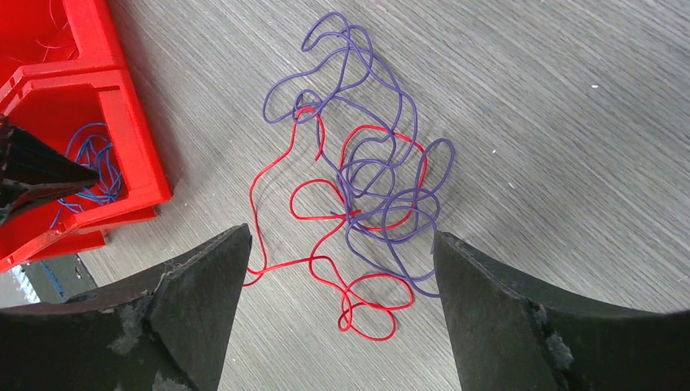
The depth of the surface at [478, 347] is 0.10m.
The camera's distance to the surface at [344, 258] is greater than its distance to the surface at [445, 28] by 0.04m.
The estimated depth of the surface at [176, 342] from the camera is 0.09m.
The camera sees the surface at [546, 246] at a depth of 0.20m.
